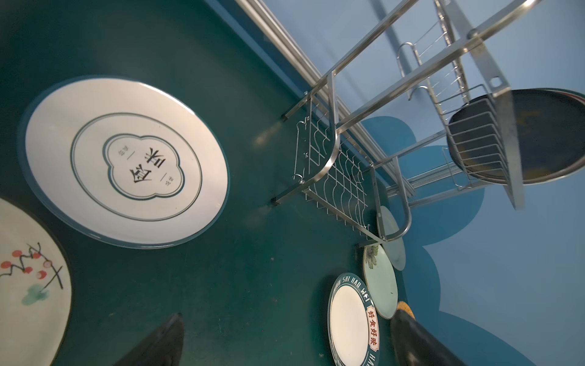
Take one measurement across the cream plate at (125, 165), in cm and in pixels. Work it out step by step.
Actual size ≈ 18.3 cm
Edges: (87, 234), (159, 90)
Size in the image = √((159 − 87)² + (234 − 90)²) = 161 px
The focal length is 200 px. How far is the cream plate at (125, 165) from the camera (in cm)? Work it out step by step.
Depth = focal length × actual size / size in the image = 200 × 18.3 / 161 = 22.7 cm
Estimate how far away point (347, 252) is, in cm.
51.8
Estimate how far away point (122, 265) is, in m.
0.209
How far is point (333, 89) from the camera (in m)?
0.374
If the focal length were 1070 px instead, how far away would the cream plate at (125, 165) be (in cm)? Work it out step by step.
Depth = focal length × actual size / size in the image = 1070 × 18.3 / 161 = 121.6 cm
